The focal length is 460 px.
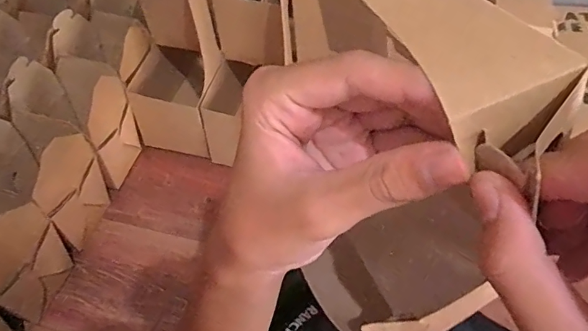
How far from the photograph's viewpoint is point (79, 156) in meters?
0.460

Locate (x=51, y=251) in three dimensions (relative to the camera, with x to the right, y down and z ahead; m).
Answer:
(-0.234, 0.083, 0.436)

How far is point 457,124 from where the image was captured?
0.132 m

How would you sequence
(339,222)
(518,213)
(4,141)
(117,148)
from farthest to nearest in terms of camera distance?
1. (117,148)
2. (4,141)
3. (339,222)
4. (518,213)

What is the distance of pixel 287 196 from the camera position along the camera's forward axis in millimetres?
170

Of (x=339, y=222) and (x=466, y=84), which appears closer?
(x=466, y=84)

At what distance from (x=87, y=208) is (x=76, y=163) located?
0.194 feet

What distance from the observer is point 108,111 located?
48.7 cm

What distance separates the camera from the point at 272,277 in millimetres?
220

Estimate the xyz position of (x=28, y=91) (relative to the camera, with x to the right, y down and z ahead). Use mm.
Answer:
(-286, -80, 488)

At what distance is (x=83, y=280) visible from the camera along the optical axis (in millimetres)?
477

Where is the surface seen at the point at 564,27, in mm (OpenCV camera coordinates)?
(376, -193, 644)

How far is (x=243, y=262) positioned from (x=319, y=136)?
0.063 meters

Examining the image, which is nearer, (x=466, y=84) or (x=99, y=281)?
(x=466, y=84)

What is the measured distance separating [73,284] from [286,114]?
406 millimetres

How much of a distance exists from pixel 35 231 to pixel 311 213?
348 millimetres

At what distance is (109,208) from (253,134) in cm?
40.7

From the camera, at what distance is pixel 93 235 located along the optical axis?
507 millimetres

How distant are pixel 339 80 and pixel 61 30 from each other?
49.3 centimetres

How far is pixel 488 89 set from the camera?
0.132 metres

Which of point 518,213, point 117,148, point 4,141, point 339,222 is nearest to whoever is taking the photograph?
point 518,213

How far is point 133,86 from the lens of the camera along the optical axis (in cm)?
56.2

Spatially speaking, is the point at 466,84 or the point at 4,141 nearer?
the point at 466,84
